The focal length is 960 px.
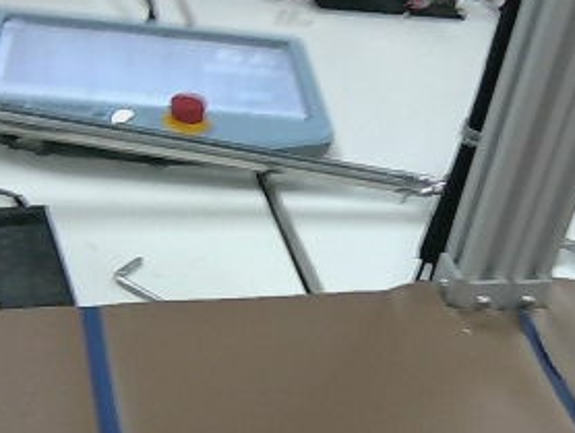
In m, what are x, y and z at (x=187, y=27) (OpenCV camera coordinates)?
(-0.094, -0.180, 0.932)

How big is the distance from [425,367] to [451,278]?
0.197 ft

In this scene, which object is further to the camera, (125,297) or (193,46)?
(193,46)

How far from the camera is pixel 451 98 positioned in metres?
1.003

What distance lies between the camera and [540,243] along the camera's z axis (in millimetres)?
549

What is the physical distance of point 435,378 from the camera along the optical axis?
52.2cm

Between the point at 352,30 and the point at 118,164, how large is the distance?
42.9 centimetres

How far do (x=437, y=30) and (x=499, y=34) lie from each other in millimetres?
676

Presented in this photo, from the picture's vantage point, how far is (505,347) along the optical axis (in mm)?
553

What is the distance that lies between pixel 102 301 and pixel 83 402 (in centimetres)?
17.6

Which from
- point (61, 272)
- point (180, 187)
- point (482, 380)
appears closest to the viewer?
point (482, 380)

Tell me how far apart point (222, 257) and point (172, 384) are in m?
0.221

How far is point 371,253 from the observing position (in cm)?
74.1

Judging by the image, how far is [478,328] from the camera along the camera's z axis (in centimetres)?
56.1

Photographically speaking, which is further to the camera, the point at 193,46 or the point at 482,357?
the point at 193,46

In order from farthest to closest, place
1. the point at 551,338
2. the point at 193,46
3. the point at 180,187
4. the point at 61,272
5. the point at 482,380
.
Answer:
the point at 193,46 > the point at 180,187 > the point at 61,272 > the point at 551,338 > the point at 482,380

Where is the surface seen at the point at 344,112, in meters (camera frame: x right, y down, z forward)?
(0.055, -0.100, 0.931)

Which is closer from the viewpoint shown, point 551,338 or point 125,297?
point 551,338

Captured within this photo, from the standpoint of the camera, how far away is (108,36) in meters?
0.900

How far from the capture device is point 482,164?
0.522 metres

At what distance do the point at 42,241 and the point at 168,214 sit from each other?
117 mm

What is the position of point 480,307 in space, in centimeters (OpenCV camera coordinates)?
(11.6, 5.5, 56.5)

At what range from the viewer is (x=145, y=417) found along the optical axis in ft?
1.533
